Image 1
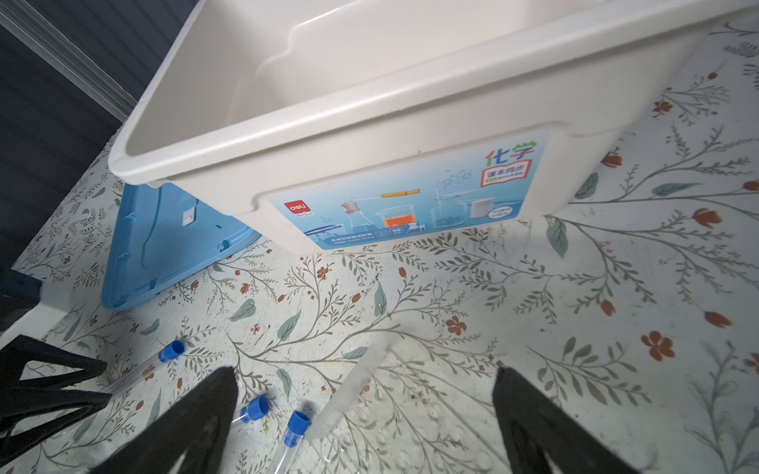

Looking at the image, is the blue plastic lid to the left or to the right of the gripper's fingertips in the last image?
left
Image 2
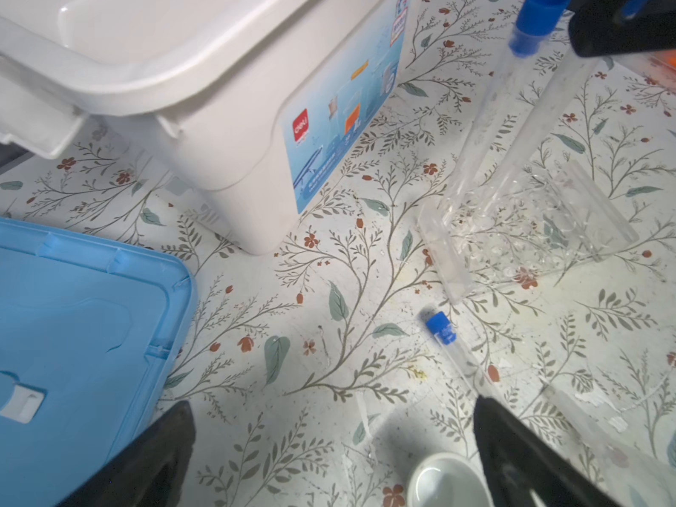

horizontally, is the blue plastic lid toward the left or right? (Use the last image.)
right
